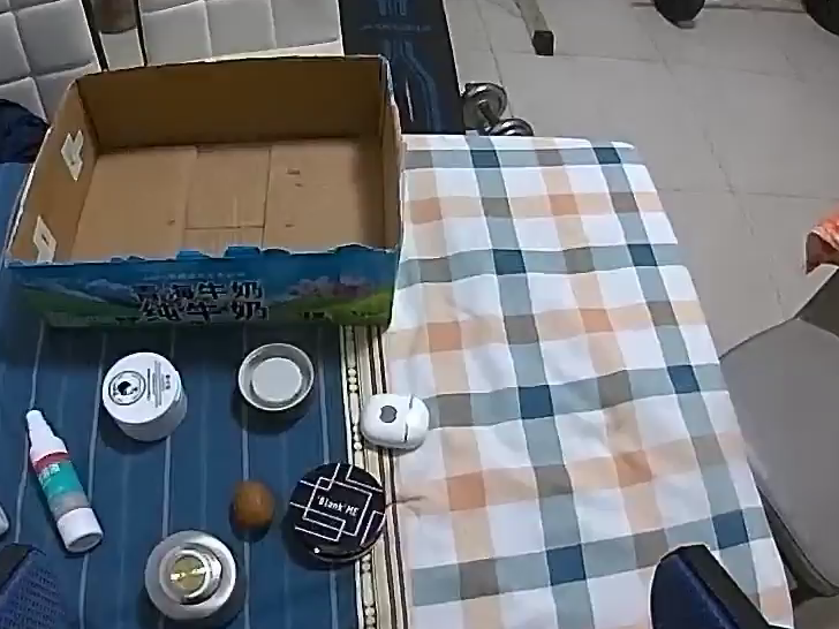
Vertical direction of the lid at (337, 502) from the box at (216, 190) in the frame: down
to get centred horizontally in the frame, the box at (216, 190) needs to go right.
